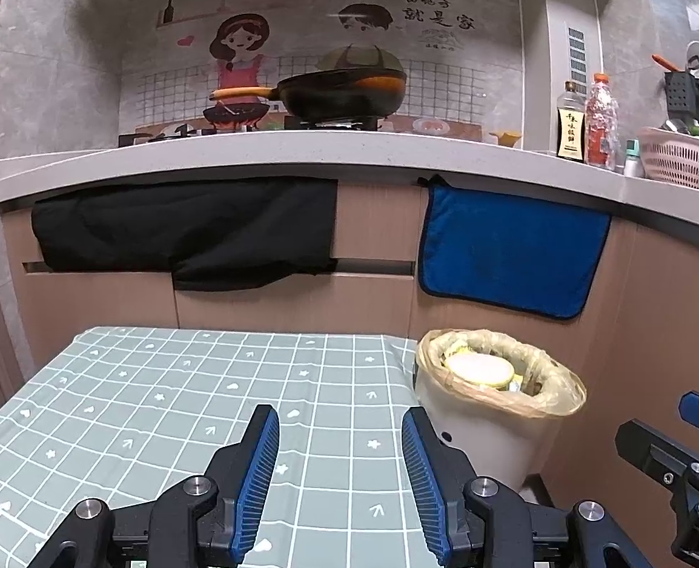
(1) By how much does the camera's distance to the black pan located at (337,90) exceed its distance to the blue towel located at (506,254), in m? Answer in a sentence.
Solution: The gap is 0.100 m.
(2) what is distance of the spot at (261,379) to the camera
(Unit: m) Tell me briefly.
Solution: Roughly 0.507 m from the viewpoint.
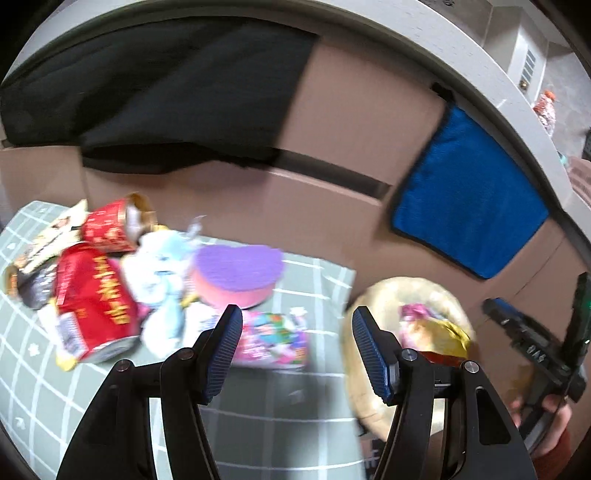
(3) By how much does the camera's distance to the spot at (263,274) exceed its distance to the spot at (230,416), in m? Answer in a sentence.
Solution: The gap is 0.077 m.
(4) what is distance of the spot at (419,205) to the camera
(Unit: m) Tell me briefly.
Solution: Roughly 0.252 m from the viewpoint.
